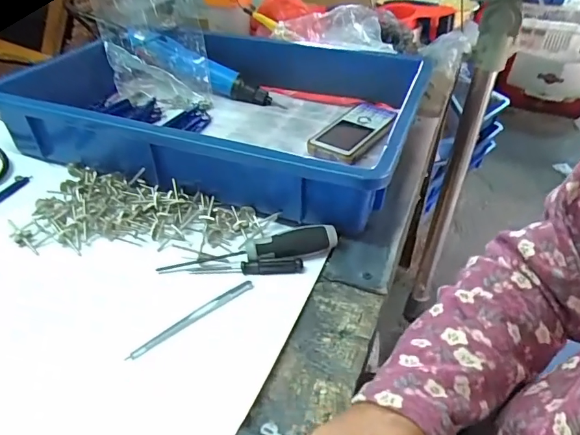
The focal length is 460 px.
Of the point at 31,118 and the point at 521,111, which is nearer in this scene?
the point at 31,118

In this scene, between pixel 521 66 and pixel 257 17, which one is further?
pixel 521 66

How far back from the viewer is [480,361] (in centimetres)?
24.0

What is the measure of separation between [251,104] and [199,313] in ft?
1.18

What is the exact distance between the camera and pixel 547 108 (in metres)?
2.35

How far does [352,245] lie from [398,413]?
19.8 centimetres

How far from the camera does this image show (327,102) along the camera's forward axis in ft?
2.07

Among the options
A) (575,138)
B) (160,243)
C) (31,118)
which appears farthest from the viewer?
(575,138)

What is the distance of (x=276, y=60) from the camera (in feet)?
2.10

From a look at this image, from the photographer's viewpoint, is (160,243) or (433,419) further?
(160,243)

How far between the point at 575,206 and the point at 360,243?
17.6cm

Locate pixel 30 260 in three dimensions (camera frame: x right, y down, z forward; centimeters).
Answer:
(-22.1, 3.6, 39.4)

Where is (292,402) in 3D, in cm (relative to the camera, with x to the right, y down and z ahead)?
(0.2, 11.6, 29.0)

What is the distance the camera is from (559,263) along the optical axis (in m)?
0.26

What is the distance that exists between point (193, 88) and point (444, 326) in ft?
1.65

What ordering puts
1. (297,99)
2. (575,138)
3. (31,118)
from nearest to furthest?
(31,118), (297,99), (575,138)

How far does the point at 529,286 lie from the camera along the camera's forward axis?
26.8 cm

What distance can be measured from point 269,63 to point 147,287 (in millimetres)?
392

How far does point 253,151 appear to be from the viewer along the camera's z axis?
0.39m

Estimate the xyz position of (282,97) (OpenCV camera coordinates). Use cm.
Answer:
(-1.1, -16.9, 64.9)

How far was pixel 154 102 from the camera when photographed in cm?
61.0

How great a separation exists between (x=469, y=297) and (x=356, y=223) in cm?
15.7

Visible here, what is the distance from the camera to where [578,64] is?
7.143 ft
